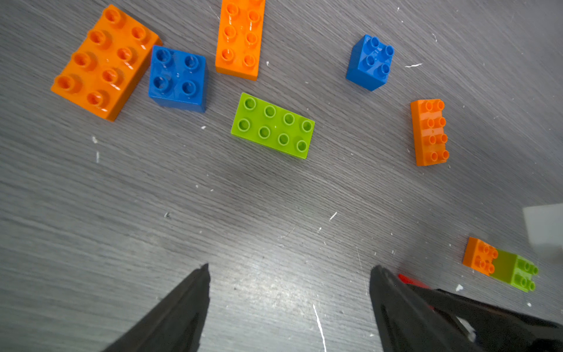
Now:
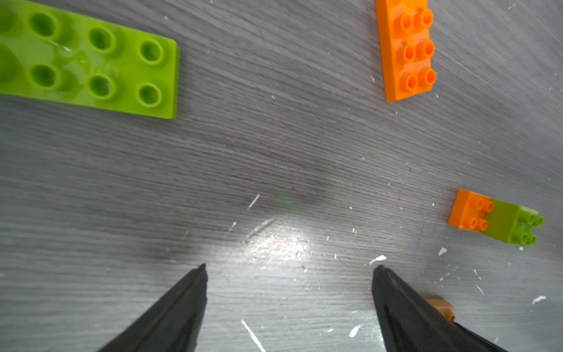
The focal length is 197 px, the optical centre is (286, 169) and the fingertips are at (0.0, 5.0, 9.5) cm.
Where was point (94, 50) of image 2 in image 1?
[285, 124]
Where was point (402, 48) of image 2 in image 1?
[427, 136]
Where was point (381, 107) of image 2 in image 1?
[413, 169]
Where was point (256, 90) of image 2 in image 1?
[343, 149]
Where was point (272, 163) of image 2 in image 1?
[347, 193]
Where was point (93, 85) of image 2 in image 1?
[281, 139]
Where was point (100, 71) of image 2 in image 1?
[285, 132]
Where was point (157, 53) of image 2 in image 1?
[309, 127]
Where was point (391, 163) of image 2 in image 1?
[419, 207]
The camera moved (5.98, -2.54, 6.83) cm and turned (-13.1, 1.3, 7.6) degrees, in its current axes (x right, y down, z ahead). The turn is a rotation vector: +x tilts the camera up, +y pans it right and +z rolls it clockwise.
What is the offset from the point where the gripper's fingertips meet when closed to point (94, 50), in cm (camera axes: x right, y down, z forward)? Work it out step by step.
Match in image 1: (285, 124)
Lens distortion: small
With the camera's turn undone = (285, 124) rotated by (13.1, -1.3, -7.6) degrees = (271, 74)
Shift in x = 271 − 94 = 177 px
Pixels from centre = 271 − 286 = -15 px
Depth = (focal length × move right − pixels from centre × move ahead) ÷ shift = (197 × 5.98 − (-15) × 6.83) ÷ 177 = (1178.06 − (-102.45)) ÷ 177 = 1280.51 ÷ 177 = 7.2 cm
Right of the camera ≈ -7.1 cm
Down from the camera ≈ -4.1 cm
Offset = (right, down, depth) − fingertips = (-7.1, -4.1, 7.2) − (0.0, 5.0, 9.5) = (-7.1, -9.1, -2.3) cm
Is that point where the fingertips would close? no
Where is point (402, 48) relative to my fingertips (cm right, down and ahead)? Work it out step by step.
Match in image 1: (427, 136)
Lens distortion: small
With the camera's turn undone = (427, 136) rotated by (13.1, -1.3, -7.6) degrees = (422, 68)
Shift in x = 422 − 402 = 20 px
Pixels from centre = 422 − 286 = 136 px
Depth = (focal length × move right − pixels from centre × move ahead) ÷ shift = (197 × 5.98 − 136 × 6.83) ÷ 20 = (1178.06 − 928.88) ÷ 20 = 249.18 ÷ 20 = 12.5 cm
Right of the camera ≈ 7.3 cm
Down from the camera ≈ -7.2 cm
Offset = (right, down, depth) − fingertips = (7.3, -7.2, 12.5) − (0.0, 5.0, 9.5) = (7.3, -12.2, 3.0) cm
Is that point where the fingertips would close? no
